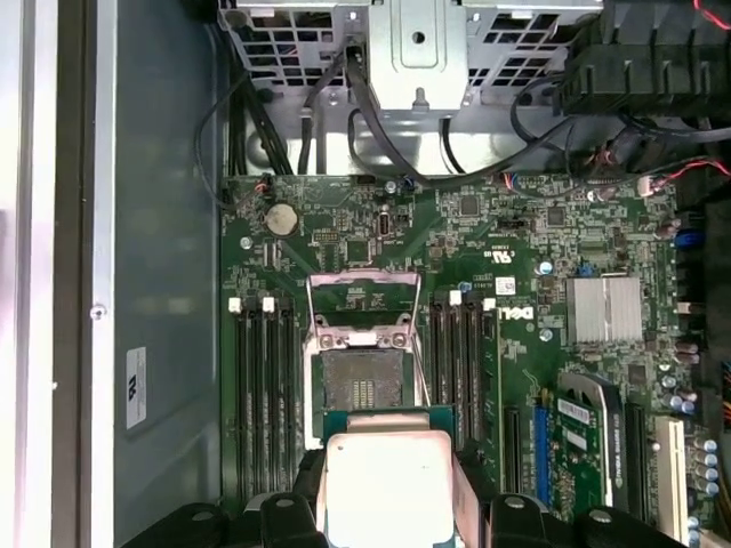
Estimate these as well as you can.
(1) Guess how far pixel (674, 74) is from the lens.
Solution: 23.0cm
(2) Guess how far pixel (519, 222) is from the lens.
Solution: 29.3cm
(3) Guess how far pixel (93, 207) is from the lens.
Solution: 14.2cm
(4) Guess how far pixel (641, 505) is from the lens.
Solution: 29.1cm
